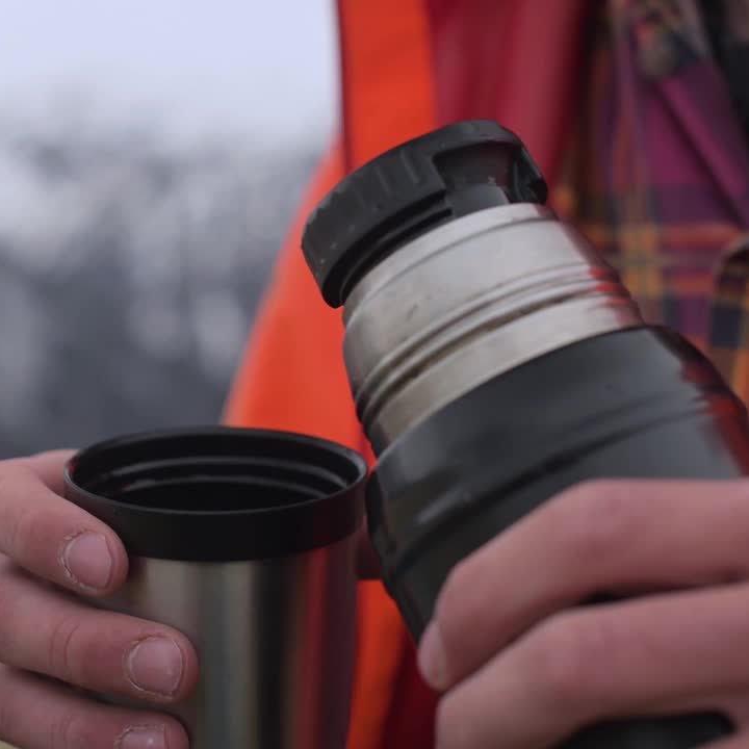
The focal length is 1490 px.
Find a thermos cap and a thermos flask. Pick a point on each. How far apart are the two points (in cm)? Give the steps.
Thermos cap: pixel (220, 491), depth: about 44.5 cm
Thermos flask: pixel (505, 365), depth: about 32.5 cm
Difference in the image plane: about 7.8 cm
Depth difference = 44.5 - 32.5 = 12.0 cm
Distance = sqrt(difference in the image plane^2 + depth difference^2) = sqrt(7.8^2 + 12.0^2) = 14.3 cm
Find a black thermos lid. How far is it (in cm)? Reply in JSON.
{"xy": [414, 198], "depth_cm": 33.8}
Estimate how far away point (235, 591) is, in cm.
37.7
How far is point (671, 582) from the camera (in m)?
0.312
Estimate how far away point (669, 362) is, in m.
0.331
